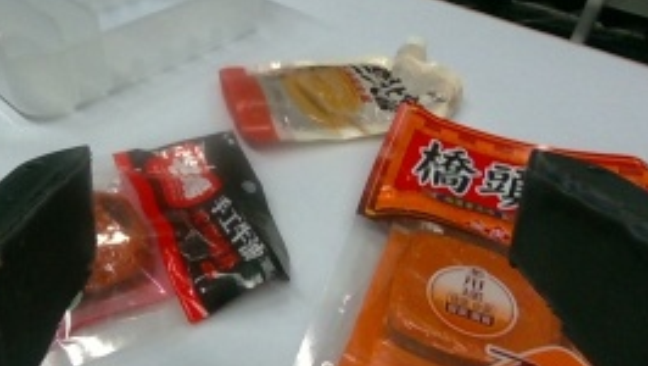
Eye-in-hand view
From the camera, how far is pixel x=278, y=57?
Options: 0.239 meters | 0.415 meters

0.415 meters

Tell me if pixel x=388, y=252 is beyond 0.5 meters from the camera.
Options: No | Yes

No

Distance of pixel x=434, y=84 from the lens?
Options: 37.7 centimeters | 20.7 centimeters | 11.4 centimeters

37.7 centimeters

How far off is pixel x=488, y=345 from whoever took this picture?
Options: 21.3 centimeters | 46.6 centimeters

21.3 centimeters

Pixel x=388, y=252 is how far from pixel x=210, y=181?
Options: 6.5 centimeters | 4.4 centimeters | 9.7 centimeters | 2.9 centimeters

9.7 centimeters

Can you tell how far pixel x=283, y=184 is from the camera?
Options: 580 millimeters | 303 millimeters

303 millimeters

